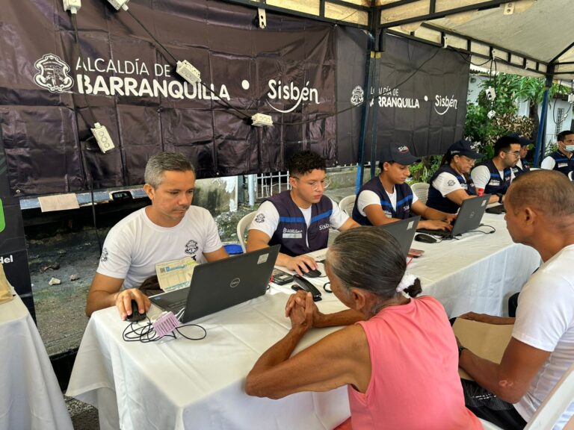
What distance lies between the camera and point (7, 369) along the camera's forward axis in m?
1.34

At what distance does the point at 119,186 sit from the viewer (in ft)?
7.77

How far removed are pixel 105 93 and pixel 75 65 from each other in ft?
0.66

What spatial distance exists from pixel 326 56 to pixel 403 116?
141 cm

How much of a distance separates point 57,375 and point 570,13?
544cm

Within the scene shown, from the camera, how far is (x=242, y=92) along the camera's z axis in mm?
2828

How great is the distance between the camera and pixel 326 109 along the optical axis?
342cm

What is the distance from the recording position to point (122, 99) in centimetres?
229

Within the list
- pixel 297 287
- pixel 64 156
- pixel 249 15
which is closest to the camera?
pixel 297 287

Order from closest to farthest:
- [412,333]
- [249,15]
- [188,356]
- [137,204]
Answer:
[412,333] → [188,356] → [249,15] → [137,204]

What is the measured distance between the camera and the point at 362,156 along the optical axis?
12.6ft

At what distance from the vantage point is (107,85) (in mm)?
2219

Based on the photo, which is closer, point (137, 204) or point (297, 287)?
point (297, 287)

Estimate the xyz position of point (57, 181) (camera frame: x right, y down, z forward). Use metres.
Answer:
(-1.28, -0.19, 2.12)

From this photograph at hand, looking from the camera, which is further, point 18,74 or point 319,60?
point 319,60

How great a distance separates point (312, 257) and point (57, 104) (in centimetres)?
161

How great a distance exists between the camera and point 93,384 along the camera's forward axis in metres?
1.36

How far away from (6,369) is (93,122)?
1.39 metres

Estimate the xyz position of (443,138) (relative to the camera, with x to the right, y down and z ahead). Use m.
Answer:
(2.04, -1.00, 4.95)

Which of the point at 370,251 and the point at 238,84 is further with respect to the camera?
the point at 238,84

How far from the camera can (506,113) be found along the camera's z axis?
8.34m

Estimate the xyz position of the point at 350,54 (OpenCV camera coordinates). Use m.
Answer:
(0.58, -1.48, 3.51)

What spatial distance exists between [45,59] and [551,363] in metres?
2.58
